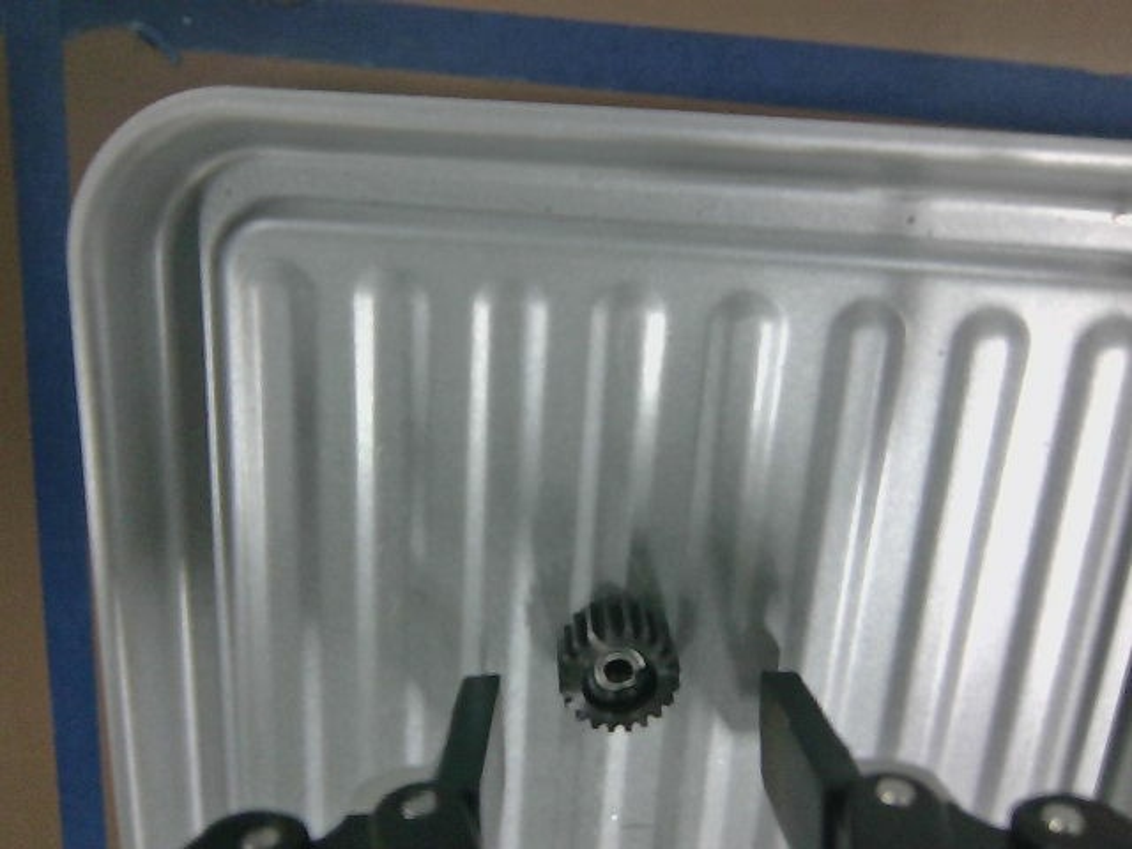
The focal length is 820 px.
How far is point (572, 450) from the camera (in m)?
0.146
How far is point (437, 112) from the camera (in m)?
0.127
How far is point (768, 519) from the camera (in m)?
0.147
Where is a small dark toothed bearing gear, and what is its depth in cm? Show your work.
Position in the image: (619, 664)
Edge pixels: (619, 593), (619, 726)
Size in the image = 726 - 593 = 133 px
Physical size ~ 2.3 cm
Depth = focal length * physical size / size in the image = 820 * 2.3 / 133 = 14.2 cm
